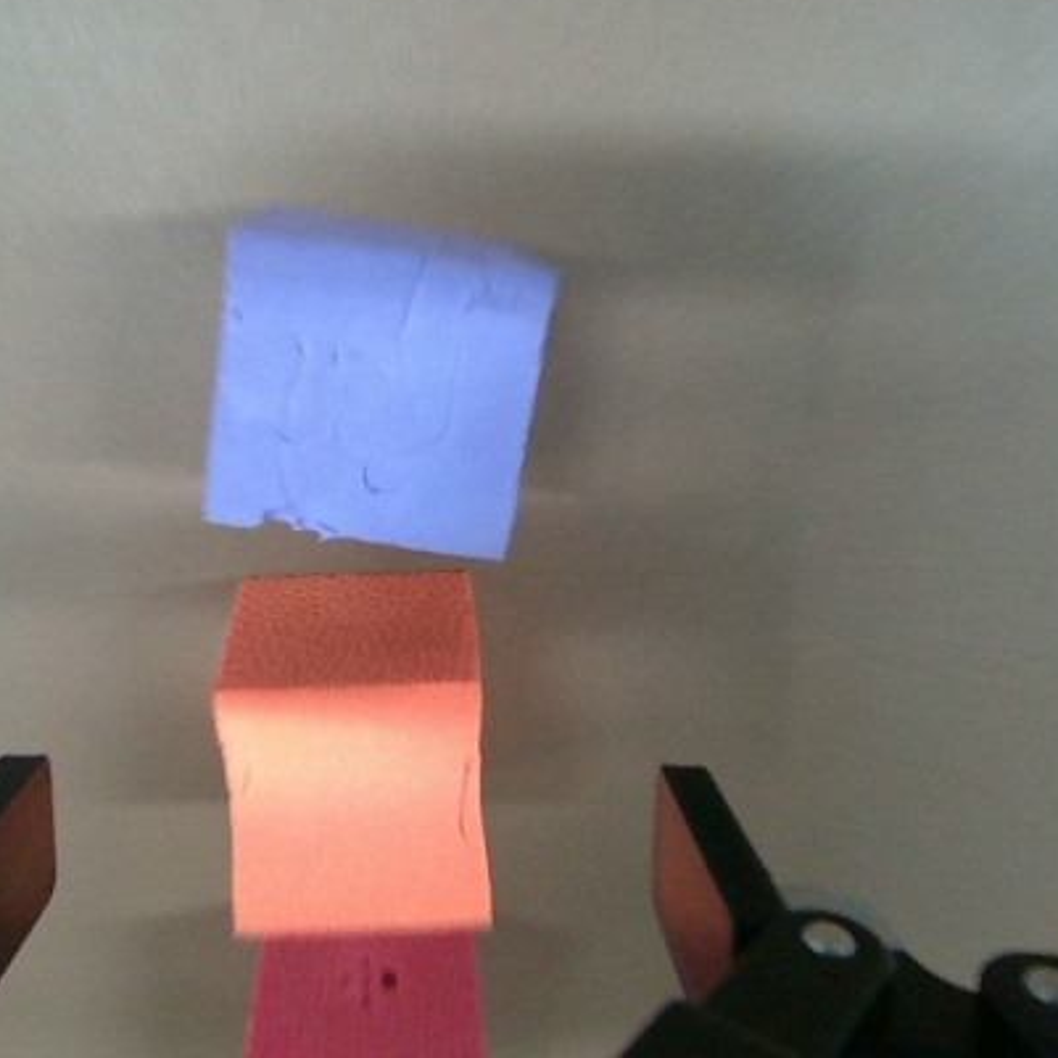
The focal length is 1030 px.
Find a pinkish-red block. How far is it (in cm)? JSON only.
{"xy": [360, 1001], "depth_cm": 26.5}
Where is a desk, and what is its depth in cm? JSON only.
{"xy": [940, 135], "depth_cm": 24.5}
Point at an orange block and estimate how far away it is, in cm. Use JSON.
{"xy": [354, 782], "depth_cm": 22.1}
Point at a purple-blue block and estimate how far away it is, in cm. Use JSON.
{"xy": [381, 386], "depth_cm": 19.6}
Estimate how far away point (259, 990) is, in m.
0.266
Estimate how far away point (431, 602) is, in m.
0.254
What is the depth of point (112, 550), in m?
0.267
